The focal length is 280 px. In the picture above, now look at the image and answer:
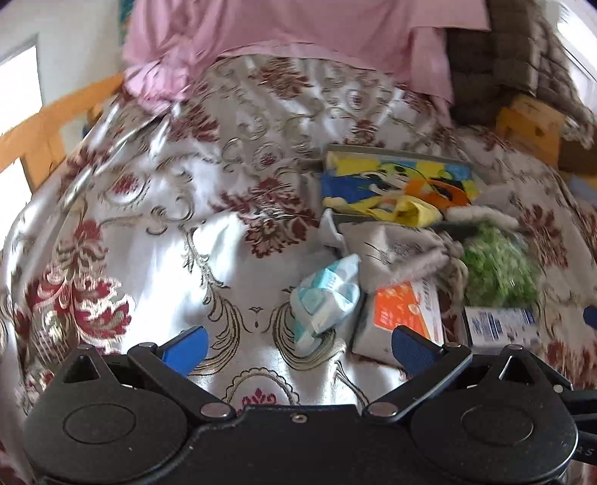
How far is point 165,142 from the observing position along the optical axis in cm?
43.0

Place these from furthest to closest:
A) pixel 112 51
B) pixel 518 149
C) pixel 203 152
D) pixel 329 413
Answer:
1. pixel 112 51
2. pixel 518 149
3. pixel 203 152
4. pixel 329 413

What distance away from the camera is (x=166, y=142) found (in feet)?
1.42

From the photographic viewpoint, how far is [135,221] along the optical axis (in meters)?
0.25

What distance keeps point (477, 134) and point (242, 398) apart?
2.725 ft

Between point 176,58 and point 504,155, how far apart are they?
3.150 ft

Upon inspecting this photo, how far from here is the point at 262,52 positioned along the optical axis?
0.66m

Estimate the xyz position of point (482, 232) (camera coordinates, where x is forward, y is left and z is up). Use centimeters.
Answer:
(33.7, -25.6, 1.7)

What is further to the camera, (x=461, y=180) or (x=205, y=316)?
(x=461, y=180)

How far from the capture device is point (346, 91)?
0.64m

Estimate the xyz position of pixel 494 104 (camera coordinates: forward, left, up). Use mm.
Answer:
(632, -584, 425)

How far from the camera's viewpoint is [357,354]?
0.25 metres

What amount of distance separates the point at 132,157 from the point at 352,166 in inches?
15.70

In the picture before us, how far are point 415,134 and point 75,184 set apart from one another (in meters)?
0.69

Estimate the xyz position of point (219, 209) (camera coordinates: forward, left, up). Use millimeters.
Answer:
(358, 102, 44)

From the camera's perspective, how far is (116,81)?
0.55m

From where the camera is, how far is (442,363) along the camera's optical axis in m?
0.08

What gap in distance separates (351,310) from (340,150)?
1.361ft

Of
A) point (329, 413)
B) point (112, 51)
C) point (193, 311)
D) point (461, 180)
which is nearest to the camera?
point (329, 413)

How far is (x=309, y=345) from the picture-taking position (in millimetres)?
229

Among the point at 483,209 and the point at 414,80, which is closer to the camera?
the point at 483,209

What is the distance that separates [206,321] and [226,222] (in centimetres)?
11.3

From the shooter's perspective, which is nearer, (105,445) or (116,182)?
(105,445)
